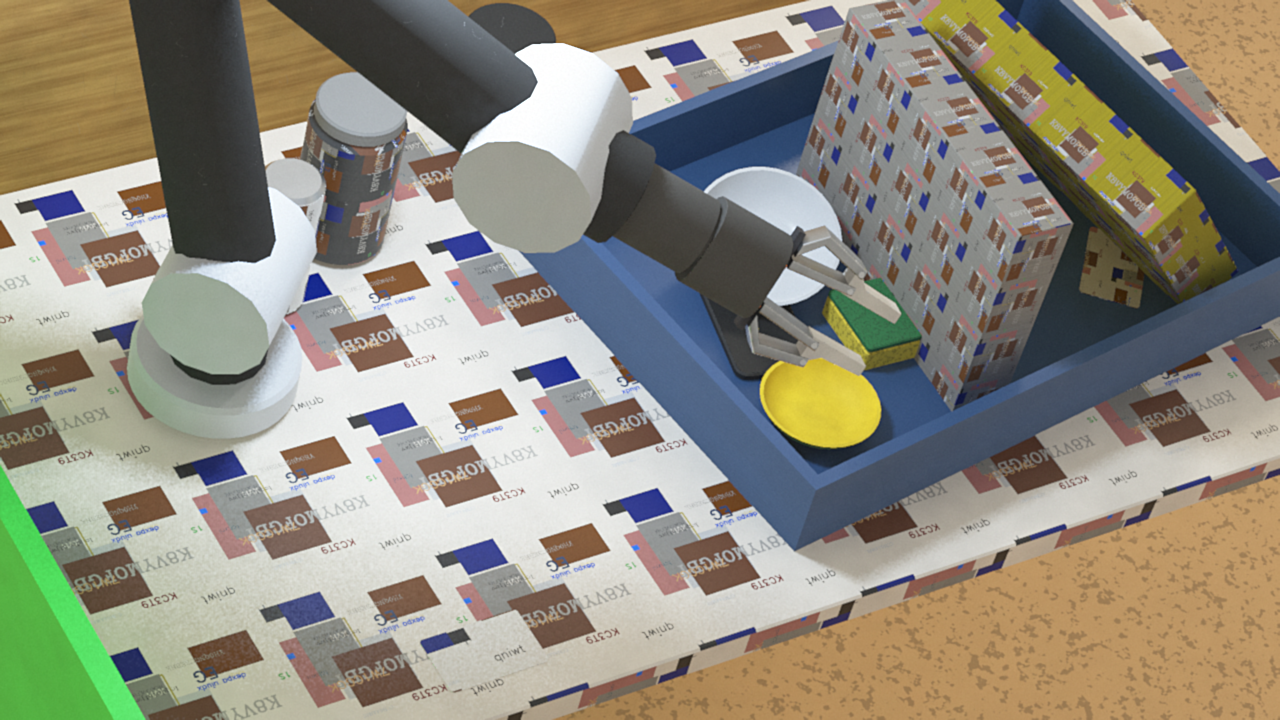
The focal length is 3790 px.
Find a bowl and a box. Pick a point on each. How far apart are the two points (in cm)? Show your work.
Bowl: pixel (820, 404), depth: about 312.4 cm
Box: pixel (933, 199), depth: about 310.6 cm
Gap across the image: about 19.1 cm
Depth gap = 312.4 - 310.6 = 1.8 cm
Total distance = sqrt(gap across the image^2 + depth gap^2) = sqrt(19.1^2 + 1.8^2) = 19.2 cm
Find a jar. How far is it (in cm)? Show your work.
Pixel: (354, 165)
Edges: (300, 159), (396, 179)
Span in pixels = sqrt((396 - 300)^2 + (179 - 159)^2) = 98 px
Actual span: about 7.9 cm
Distance from the camera = focal length * actual span / span in pixels = 3790 * 7.9 / 98 = 305.5 cm
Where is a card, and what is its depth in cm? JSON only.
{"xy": [484, 651], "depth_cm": 288.1}
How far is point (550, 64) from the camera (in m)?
2.704
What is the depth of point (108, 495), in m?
2.913
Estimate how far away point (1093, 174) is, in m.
3.153
